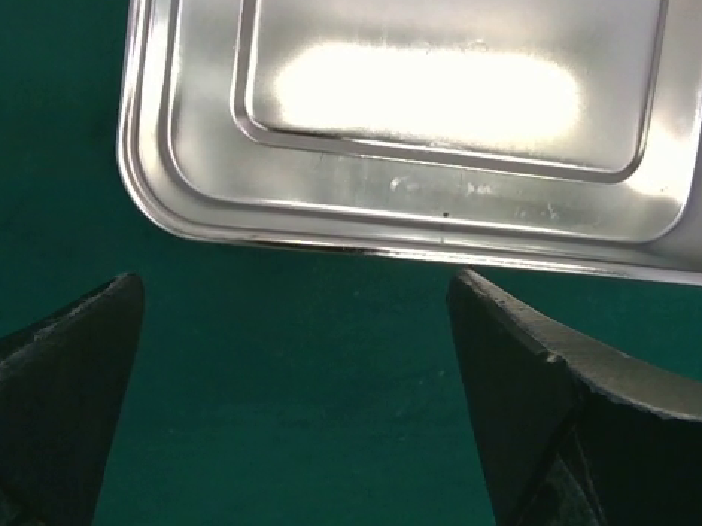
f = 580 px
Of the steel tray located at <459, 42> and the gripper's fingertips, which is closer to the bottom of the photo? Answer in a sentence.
The gripper's fingertips are nearer the bottom of the photo than the steel tray located at <459, 42>.
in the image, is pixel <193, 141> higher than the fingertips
Yes.
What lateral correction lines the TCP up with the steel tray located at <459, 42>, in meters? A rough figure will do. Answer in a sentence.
The TCP must translate sideways to align with the steel tray located at <459, 42>, by 0.06 meters right.
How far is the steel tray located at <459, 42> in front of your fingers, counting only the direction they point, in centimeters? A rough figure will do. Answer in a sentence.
Along where the gripper points, the separation between its tips and the steel tray located at <459, 42> is 12 centimeters.
